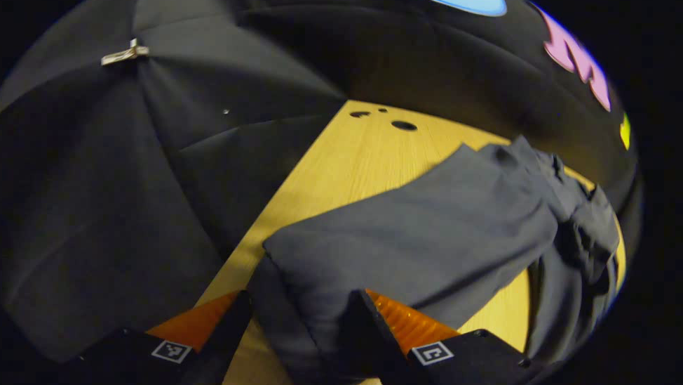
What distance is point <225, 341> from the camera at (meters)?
Approximately 0.080 meters

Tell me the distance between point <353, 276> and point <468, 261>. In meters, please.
Approximately 0.104 meters

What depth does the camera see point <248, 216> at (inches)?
Approximately 21.4 inches

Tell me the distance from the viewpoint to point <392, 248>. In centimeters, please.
Approximately 16.8 centimeters

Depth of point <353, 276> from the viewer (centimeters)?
Approximately 14.3 centimeters

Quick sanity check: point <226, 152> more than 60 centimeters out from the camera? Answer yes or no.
No

